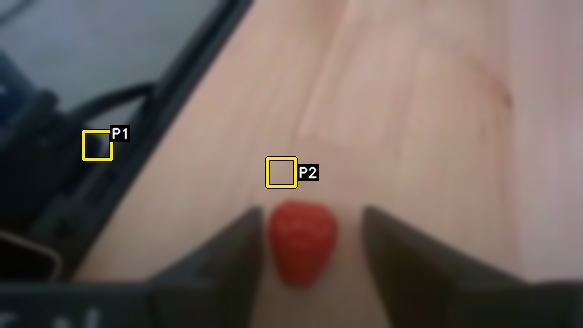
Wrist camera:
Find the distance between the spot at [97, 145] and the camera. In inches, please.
4.4 in
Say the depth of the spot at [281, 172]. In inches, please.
4.1 in
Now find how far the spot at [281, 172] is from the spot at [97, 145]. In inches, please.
2.8 in
